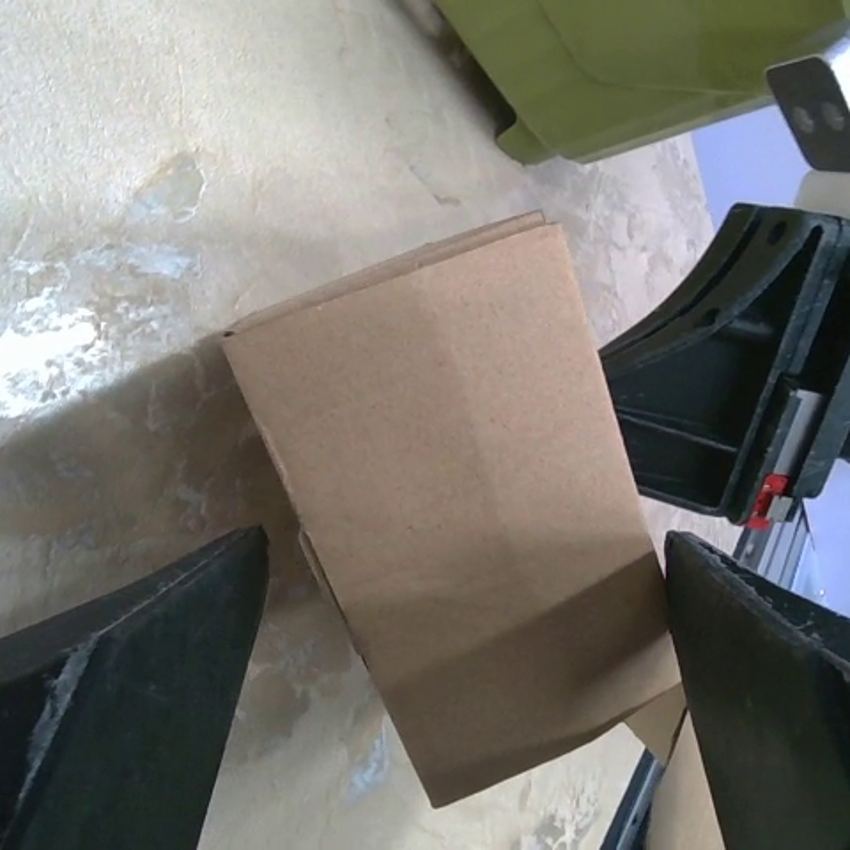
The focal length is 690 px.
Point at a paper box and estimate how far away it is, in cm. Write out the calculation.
Location: (427, 390)
Opposite edges: (320, 572), (623, 448)
Span in the image = √((623 − 320)² + (572 − 448)²) = 327 px
True span ≈ 6.1 cm
Depth = focal length × true span ÷ span in the image = 690 × 6.1 ÷ 327 = 12.9 cm
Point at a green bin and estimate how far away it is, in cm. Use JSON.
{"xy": [604, 78], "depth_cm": 28.5}
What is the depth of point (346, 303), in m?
0.116
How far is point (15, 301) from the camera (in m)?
0.157
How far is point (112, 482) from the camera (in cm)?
17.0
